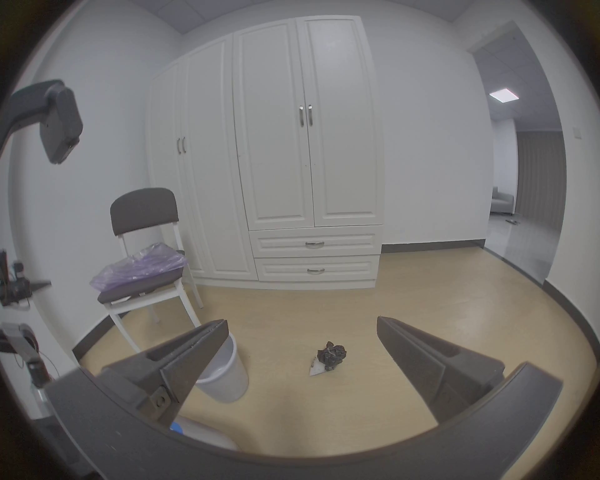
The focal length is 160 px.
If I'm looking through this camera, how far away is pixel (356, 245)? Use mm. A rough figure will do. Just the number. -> 923
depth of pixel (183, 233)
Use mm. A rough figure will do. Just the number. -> 1034
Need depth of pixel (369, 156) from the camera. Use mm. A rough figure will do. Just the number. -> 747
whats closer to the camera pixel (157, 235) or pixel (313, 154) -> pixel (313, 154)
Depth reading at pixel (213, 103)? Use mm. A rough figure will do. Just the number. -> 702
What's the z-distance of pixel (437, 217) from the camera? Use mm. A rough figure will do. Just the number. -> 1305
